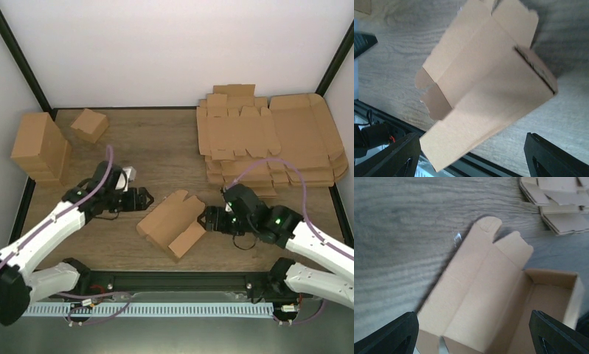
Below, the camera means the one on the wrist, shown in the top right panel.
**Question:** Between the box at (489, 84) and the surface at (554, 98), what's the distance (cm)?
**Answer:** 11.0 cm.

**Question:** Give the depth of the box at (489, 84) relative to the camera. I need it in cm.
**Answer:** 13.5 cm.

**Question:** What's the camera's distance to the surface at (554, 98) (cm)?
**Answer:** 19.2 cm.

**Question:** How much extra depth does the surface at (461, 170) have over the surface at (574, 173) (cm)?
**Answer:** 23.3 cm.

